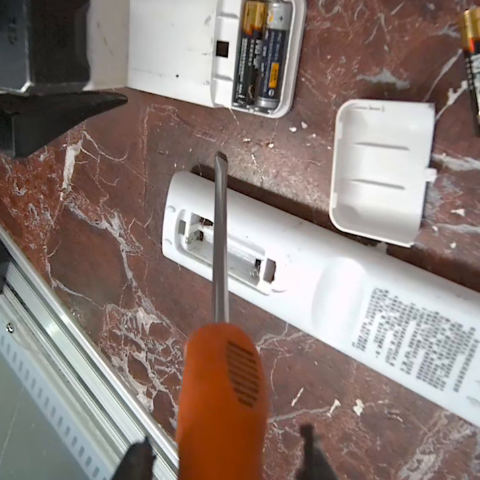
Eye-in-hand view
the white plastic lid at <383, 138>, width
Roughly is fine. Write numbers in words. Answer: Four centimetres
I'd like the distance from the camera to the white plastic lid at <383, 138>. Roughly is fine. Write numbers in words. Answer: Nineteen centimetres
